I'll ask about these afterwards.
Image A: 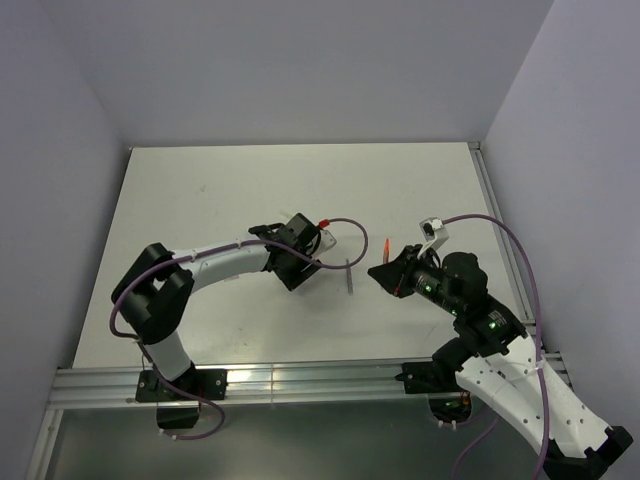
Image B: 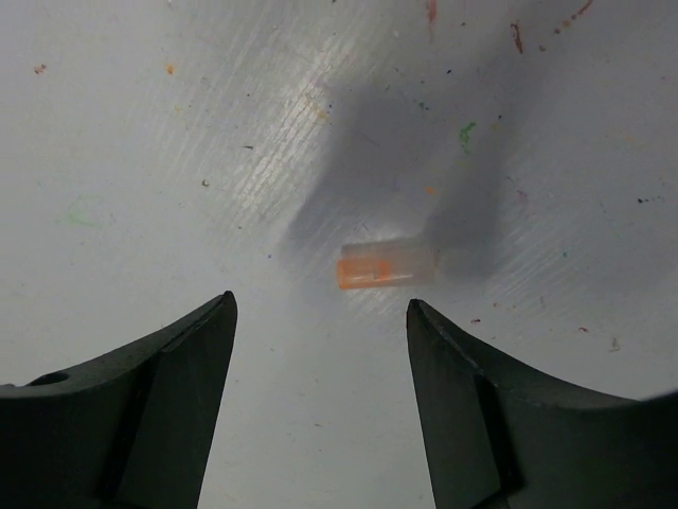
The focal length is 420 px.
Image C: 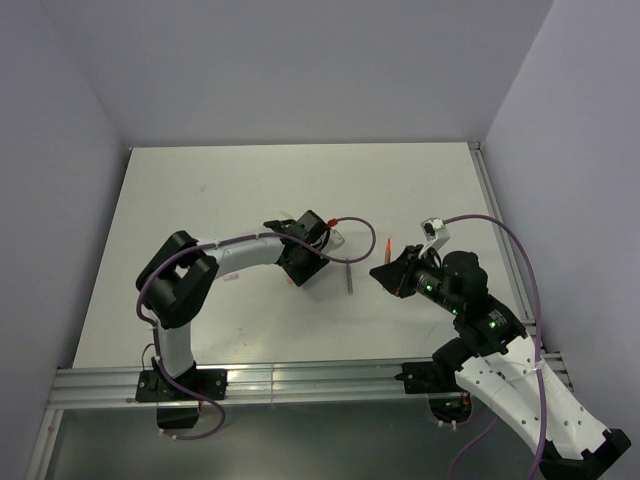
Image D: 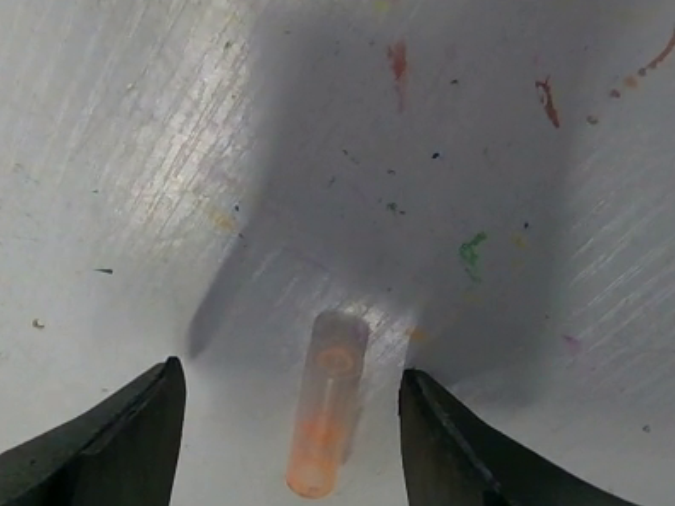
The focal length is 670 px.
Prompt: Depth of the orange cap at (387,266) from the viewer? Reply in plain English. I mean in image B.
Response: Depth: 0.172m.

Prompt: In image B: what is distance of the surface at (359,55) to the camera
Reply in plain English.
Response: It's 0.136m away.

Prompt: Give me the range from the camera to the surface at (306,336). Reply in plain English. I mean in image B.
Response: Maybe 0.199m.

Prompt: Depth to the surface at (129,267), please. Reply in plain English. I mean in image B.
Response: Looks like 0.200m.

